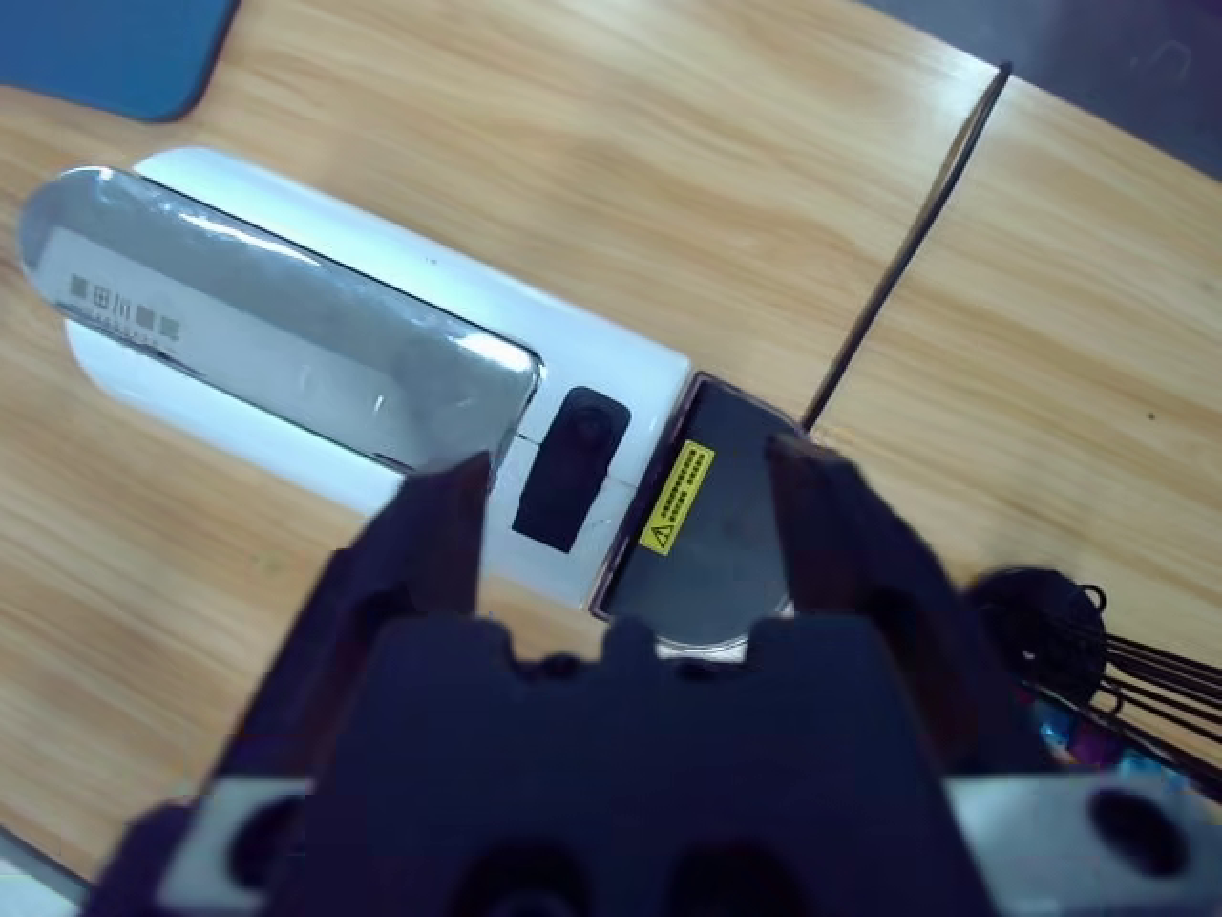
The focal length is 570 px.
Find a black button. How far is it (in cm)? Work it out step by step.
Pixel: (569, 465)
Endpoints: (538, 541), (601, 394)
Span in pixels = sqrt((601 - 538)^2 + (541 - 394)^2) = 160 px
Physical span ≈ 4.8 cm
Distance from the camera = focal length * physical span / span in pixels = 570 * 4.8 / 160 = 17.1 cm
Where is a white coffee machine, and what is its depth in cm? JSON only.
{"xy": [346, 365], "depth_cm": 16.9}
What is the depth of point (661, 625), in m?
0.22
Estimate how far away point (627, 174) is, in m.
0.39
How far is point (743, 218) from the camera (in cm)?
38.4
